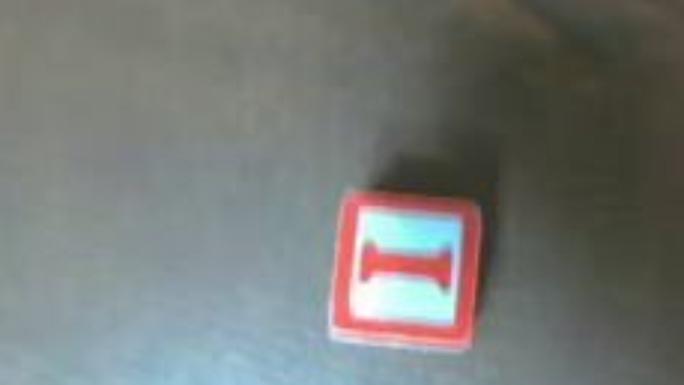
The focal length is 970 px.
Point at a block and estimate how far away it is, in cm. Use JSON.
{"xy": [407, 234], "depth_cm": 20.4}
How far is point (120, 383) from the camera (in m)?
0.233
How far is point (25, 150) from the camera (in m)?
0.244
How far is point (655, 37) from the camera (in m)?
0.240
